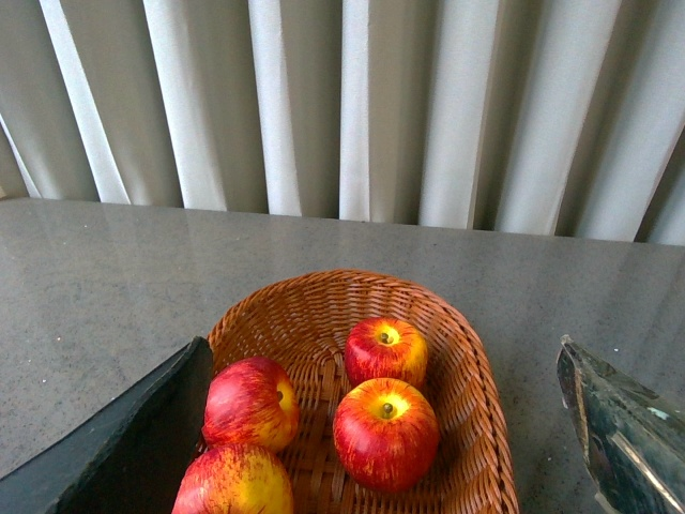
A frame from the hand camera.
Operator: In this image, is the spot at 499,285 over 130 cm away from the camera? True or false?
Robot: False.
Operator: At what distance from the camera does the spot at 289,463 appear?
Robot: 32 cm.
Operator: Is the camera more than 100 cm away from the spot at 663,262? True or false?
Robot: False.
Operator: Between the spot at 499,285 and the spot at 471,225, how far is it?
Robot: 16 cm.
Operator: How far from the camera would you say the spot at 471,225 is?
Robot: 69 cm.
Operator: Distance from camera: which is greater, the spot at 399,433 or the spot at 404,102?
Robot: The spot at 404,102.
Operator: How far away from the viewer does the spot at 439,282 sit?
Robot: 56 cm.
